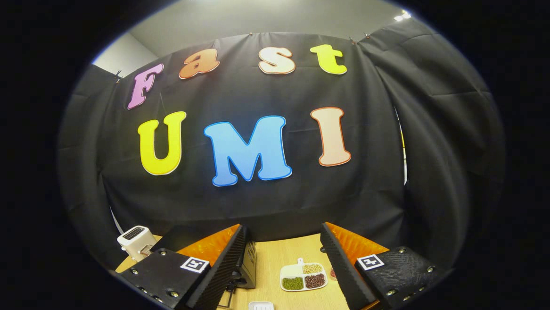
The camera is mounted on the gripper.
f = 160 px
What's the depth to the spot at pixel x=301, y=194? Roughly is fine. around 0.63 m
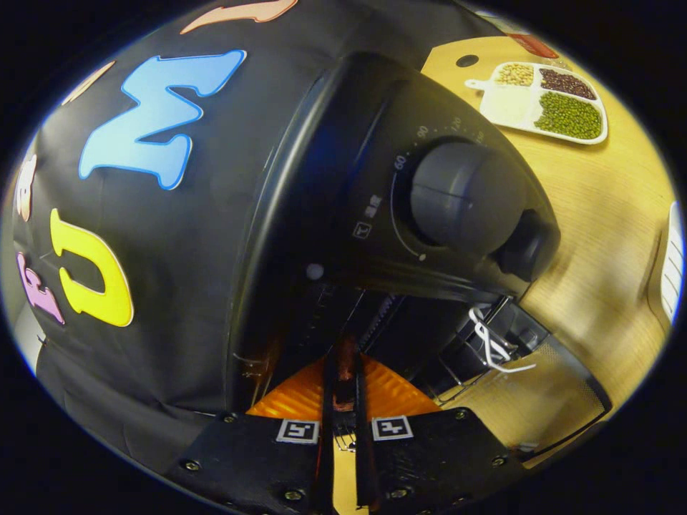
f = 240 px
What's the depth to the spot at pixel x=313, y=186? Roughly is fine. around 0.05 m
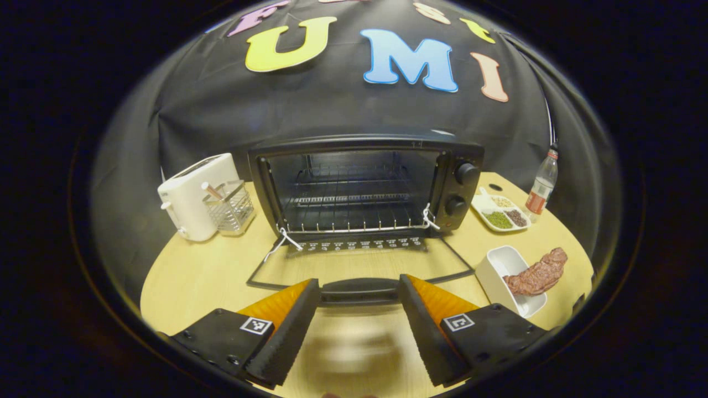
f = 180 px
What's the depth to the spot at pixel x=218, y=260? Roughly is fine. around 0.25 m
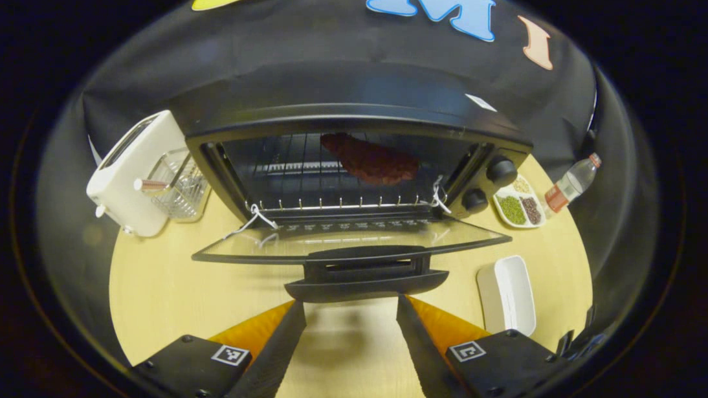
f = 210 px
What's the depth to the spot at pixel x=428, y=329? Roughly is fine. around 0.09 m
